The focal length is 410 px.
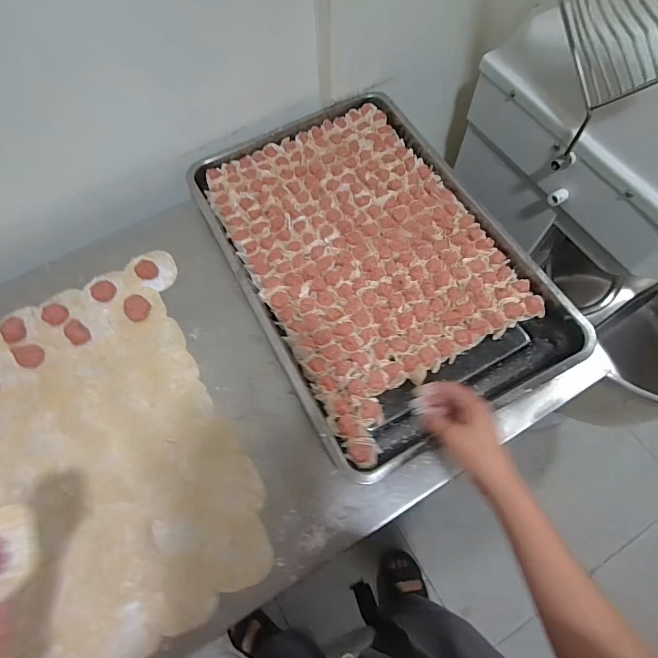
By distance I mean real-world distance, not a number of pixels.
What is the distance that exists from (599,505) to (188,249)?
1371 mm

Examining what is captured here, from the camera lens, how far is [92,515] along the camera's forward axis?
0.529m

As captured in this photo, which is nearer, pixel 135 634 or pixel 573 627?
pixel 573 627

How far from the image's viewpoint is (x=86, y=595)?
0.492 metres

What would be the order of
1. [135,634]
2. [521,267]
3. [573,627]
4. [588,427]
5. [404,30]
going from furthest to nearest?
[588,427]
[404,30]
[521,267]
[135,634]
[573,627]

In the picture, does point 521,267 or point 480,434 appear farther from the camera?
point 521,267

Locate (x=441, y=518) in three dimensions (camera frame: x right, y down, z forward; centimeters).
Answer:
(32.6, 55.0, 119.5)

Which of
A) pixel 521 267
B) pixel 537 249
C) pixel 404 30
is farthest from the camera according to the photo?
pixel 537 249

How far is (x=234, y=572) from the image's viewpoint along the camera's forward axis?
493 millimetres

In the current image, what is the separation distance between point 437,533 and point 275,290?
0.954m

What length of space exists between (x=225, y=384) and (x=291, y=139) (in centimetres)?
44.6

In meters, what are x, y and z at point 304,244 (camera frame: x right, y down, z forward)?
(-0.038, -0.132, 0.643)

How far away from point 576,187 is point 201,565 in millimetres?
808

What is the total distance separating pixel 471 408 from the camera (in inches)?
17.15

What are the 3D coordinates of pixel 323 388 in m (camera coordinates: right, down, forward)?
(-0.007, 0.078, 0.545)

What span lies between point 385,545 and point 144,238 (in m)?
1.061

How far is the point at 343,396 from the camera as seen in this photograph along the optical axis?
54.0 centimetres

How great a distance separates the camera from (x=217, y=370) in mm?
589

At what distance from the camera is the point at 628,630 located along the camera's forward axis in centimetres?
31.7

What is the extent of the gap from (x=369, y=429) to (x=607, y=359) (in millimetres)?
934

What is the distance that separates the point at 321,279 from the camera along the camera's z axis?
618 millimetres

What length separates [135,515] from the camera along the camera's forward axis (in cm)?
52.4

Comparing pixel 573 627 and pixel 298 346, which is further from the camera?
pixel 298 346
